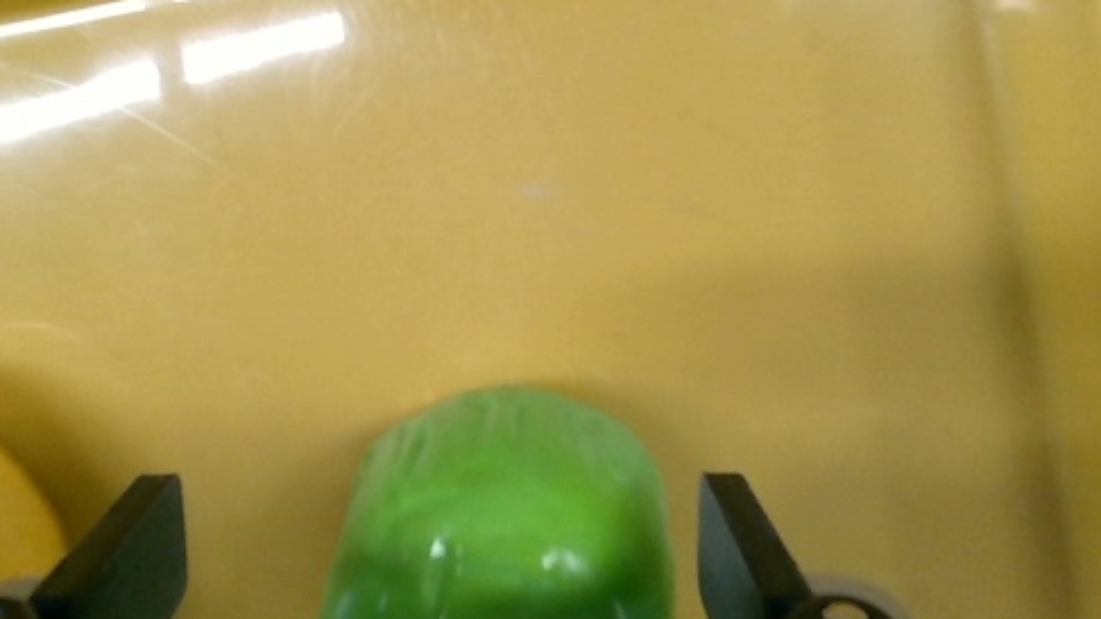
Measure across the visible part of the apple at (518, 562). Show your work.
Physical size ≈ 6.0 cm
Edges: (336, 562), (669, 562)
Apparent size = 669 - 336 = 333 px
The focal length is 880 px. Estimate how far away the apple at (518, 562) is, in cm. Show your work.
Distance from the camera = focal length × physical size / apparent size = 880 × 6.0 / 333 = 15.9 cm
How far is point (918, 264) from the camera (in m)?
0.20
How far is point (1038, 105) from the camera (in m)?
0.19
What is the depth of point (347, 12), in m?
0.21
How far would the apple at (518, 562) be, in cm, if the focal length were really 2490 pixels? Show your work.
Distance from the camera = focal length × physical size / apparent size = 2490 × 6.0 / 333 = 44.9 cm
